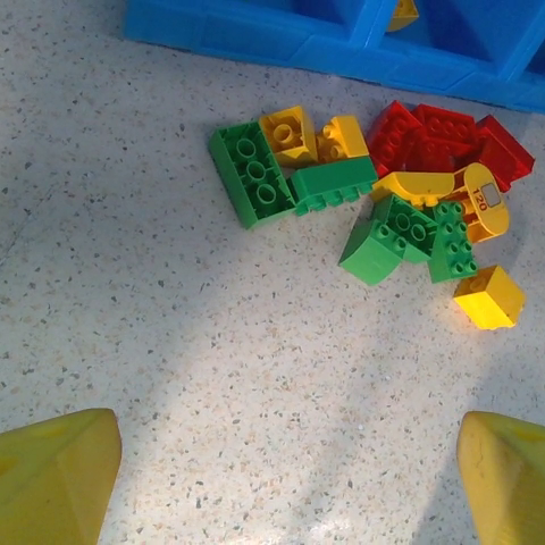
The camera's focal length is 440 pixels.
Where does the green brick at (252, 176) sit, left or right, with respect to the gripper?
left

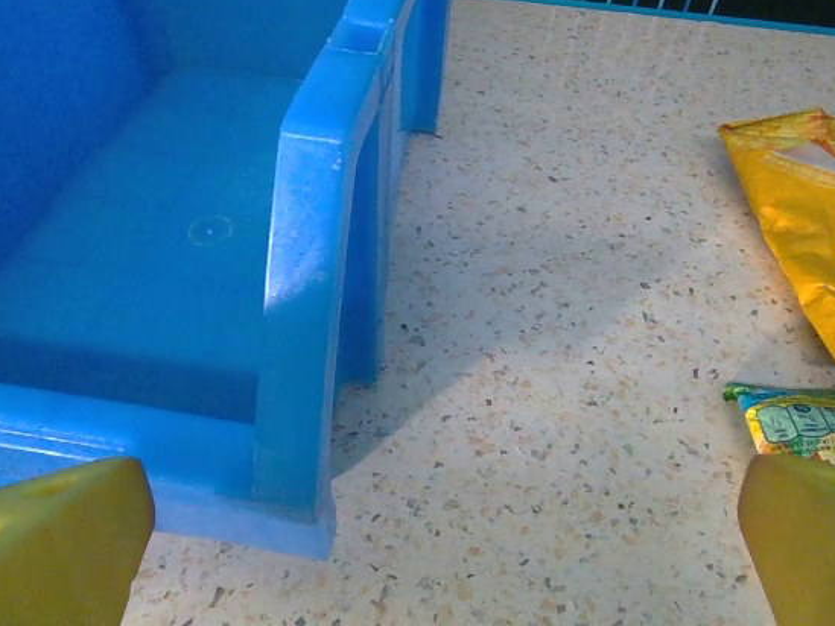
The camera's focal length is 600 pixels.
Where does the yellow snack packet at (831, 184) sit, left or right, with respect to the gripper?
right

